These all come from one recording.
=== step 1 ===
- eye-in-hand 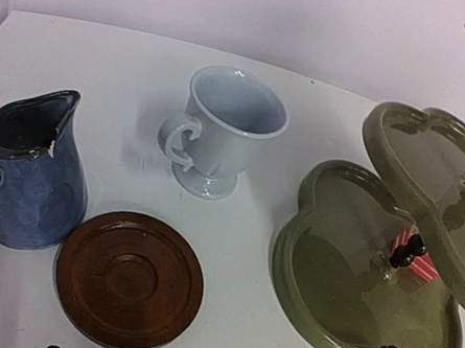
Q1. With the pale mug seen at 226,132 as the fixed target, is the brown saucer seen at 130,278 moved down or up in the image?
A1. up

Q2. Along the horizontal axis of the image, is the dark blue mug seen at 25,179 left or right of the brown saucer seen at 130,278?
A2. left

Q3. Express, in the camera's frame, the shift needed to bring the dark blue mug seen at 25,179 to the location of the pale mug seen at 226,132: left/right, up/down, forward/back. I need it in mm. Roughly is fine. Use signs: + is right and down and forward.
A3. 125, -35, 58

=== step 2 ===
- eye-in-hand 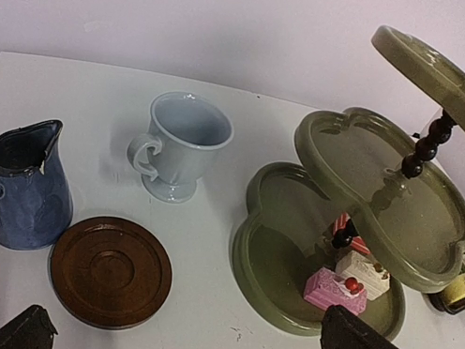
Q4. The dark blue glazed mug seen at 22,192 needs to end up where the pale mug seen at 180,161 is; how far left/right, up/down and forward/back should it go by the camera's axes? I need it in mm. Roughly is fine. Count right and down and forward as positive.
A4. 123, -24, 78

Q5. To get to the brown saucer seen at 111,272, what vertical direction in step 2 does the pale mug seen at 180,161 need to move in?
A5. down

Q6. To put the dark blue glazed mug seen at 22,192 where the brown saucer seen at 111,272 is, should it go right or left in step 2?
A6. right

